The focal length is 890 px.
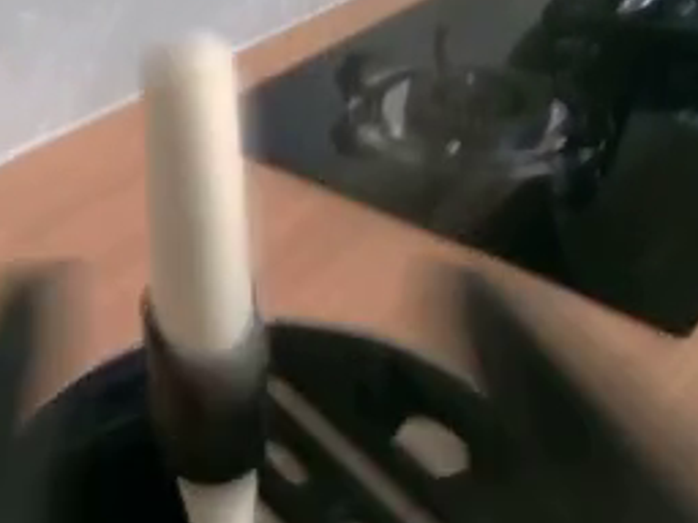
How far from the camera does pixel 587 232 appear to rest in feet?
1.978

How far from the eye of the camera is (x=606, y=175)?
655 millimetres

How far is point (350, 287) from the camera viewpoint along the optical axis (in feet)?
1.713

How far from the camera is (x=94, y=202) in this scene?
2.206 feet

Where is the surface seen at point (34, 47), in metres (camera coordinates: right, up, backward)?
(-0.265, 0.181, -0.719)

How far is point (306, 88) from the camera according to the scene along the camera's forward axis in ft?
2.276

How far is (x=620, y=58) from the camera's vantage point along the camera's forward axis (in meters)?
0.787

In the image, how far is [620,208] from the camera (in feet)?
2.045

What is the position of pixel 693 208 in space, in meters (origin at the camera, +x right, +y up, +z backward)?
(0.217, 0.033, -0.622)

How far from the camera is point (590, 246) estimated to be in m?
0.590

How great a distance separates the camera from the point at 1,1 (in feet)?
2.209
